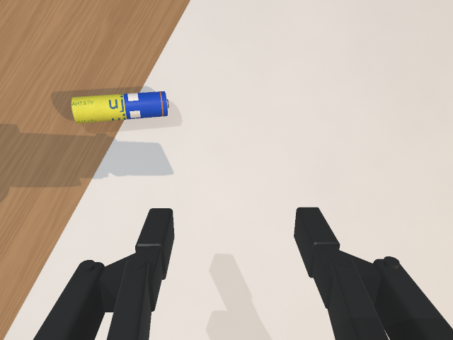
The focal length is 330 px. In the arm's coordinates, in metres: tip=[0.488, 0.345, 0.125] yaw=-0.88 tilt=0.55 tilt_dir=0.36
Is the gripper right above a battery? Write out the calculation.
Battery: pixel (119, 107)
Spot straight below the gripper: (211, 220)
Gap right in the image ~ -0.053 m
Gap up in the image ~ 0.061 m
Image right, in the arm's axes = (cos(yaw), sin(yaw)) = (cos(-0.88), sin(-0.88)) = (0.637, -0.771)
Image up, in the arm's axes = (-sin(yaw), cos(yaw)) = (0.771, 0.637)
Move = gap right * image right + gap up * image up = -0.053 * (0.637, -0.771) + 0.061 * (0.771, 0.637) = (0.013, 0.080) m
Goal = tip + move = (0.488, 0.345) + (0.013, 0.080) = (0.501, 0.425) m
Distance to move = sqrt(0.013**2 + 0.080**2) = 0.081 m
Lined up (within 0.02 m)? 0.081 >= 0.02, so no
